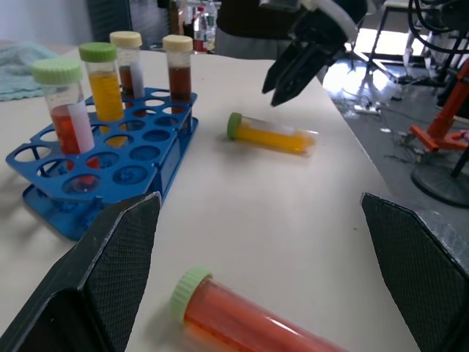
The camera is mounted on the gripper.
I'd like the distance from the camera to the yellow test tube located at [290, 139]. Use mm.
Depth: 368mm.
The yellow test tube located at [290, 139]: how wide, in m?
Best guess: 0.031m.
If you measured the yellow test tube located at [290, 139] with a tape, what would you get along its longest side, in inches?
Maybe 4.3in.
